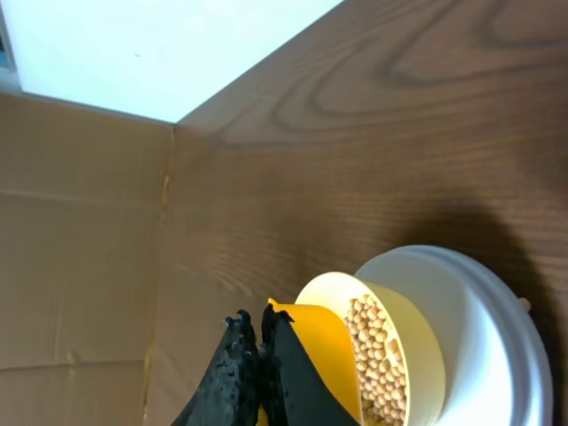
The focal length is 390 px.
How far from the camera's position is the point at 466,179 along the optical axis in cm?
28.2

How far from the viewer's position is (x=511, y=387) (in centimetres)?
21.0

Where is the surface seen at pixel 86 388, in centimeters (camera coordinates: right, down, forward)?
(-46.0, 41.1, 85.4)

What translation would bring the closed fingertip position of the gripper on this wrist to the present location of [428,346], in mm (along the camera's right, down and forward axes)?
(92, 43, 135)

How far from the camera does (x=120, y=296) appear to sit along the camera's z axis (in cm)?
88.9

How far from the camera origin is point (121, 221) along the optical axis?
89.1cm

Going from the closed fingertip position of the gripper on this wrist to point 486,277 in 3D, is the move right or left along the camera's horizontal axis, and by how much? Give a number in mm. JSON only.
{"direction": "right", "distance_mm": 131}

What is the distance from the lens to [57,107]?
0.823 m

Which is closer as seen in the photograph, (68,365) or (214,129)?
(214,129)

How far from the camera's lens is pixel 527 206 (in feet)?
0.813

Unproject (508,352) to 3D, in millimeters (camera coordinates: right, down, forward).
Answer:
(118, 74, 214)

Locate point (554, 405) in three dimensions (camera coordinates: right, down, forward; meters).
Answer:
(0.148, 0.106, 0.225)

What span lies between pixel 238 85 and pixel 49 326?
670 millimetres

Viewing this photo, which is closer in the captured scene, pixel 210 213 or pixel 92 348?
pixel 210 213

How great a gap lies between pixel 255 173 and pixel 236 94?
173mm

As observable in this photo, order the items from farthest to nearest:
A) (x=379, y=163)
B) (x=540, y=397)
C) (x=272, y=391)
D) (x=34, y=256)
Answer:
(x=34, y=256), (x=379, y=163), (x=540, y=397), (x=272, y=391)

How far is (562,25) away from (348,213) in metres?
0.207

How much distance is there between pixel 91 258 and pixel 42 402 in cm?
33.7

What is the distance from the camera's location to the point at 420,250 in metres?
0.273

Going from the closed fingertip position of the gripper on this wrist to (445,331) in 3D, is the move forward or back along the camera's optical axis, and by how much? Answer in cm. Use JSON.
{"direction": "forward", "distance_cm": 14.5}

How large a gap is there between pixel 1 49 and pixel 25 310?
0.556 m

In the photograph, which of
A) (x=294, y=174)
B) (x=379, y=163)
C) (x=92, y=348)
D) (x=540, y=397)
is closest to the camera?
(x=540, y=397)

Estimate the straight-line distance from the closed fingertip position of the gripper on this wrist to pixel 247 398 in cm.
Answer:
3.0

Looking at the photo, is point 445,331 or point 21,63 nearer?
point 445,331

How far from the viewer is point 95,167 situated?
863 mm

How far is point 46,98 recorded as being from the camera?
812 mm

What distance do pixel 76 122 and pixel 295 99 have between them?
614 millimetres
